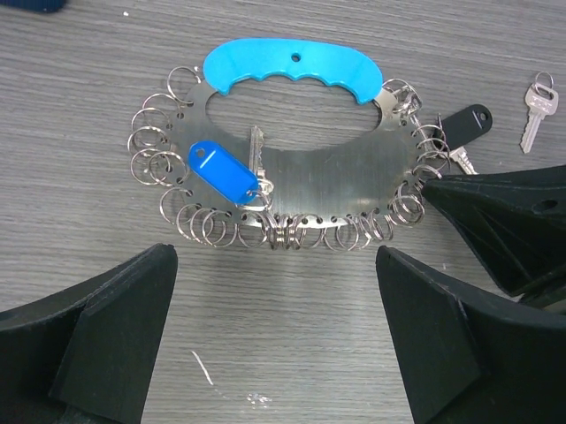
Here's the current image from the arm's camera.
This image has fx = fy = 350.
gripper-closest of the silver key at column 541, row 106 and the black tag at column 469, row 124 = The black tag.
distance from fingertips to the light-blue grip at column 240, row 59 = 0.138 metres.
